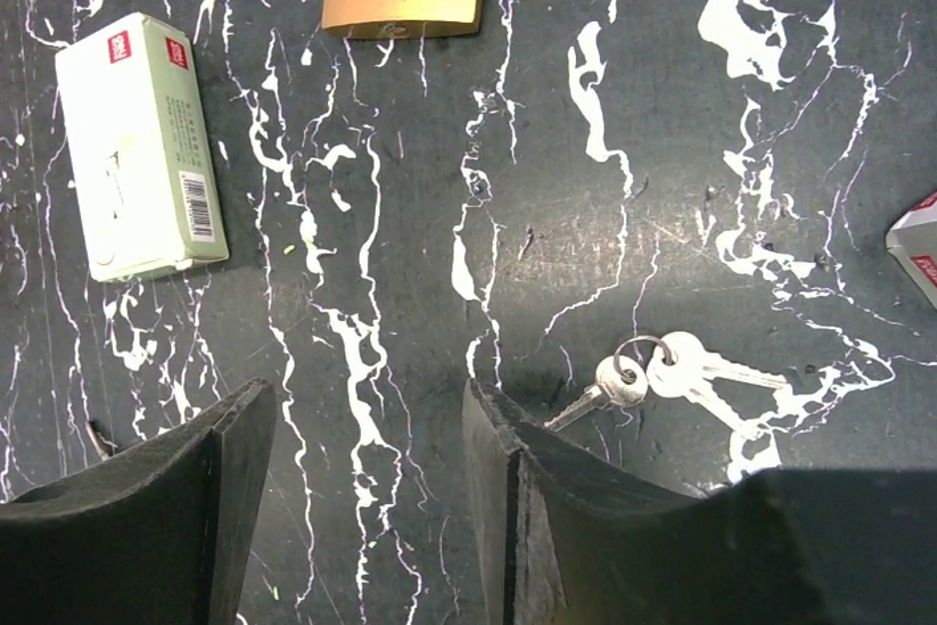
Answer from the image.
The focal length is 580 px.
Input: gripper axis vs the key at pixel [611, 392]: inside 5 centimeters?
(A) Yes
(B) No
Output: (B) No
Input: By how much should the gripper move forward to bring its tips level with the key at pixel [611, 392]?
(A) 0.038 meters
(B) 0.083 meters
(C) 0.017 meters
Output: (A) 0.038 meters
